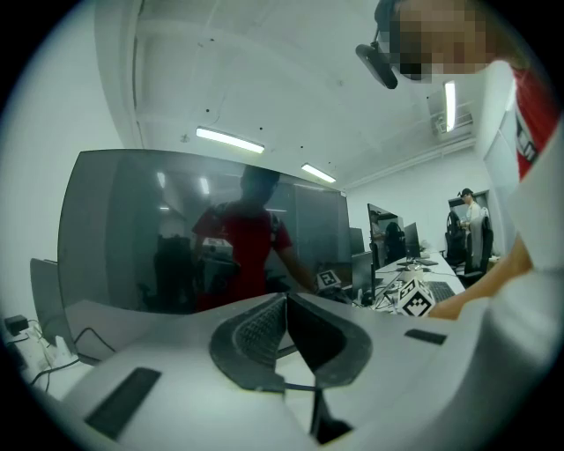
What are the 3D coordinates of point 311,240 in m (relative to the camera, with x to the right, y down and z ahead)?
(0.072, 0.038, 0.332)

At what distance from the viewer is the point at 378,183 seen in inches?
129.88

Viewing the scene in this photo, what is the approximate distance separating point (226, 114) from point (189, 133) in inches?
37.22

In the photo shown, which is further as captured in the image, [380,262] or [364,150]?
[364,150]

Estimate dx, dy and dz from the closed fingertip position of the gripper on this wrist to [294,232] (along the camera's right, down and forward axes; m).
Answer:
(0.019, -0.034, 0.207)

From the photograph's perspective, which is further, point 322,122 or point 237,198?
point 322,122

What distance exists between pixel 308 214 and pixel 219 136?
7.779 feet

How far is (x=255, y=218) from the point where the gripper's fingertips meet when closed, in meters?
0.199

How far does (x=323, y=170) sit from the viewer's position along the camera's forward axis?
3.869 m

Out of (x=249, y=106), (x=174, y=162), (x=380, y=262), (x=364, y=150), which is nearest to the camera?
(x=174, y=162)

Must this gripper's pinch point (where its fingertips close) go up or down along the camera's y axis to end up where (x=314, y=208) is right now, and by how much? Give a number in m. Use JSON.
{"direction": "up", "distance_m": 0.096}

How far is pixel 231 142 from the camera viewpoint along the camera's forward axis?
199.9cm

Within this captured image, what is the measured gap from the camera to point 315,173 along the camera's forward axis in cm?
307.3

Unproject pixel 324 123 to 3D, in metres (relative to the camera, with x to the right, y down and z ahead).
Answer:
(0.865, -2.128, 2.321)

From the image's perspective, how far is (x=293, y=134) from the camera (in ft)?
8.552

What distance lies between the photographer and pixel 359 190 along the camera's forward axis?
148.17 inches

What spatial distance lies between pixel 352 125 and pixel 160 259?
349.7 cm

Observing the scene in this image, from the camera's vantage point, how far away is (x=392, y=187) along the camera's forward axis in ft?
9.748

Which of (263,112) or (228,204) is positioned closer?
(228,204)

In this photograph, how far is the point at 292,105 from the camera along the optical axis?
1.931 m

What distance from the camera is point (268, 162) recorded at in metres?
3.370

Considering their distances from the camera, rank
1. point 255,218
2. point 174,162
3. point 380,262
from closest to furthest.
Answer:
point 174,162
point 255,218
point 380,262

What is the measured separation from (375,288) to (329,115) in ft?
9.884

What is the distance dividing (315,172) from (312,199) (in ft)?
10.033

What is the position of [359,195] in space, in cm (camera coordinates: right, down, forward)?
(238.0, -93.4, 374.8)

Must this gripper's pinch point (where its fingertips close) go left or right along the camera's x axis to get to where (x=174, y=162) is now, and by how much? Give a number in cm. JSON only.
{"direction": "left", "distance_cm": 19.7}

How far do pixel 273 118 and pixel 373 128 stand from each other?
2199 mm
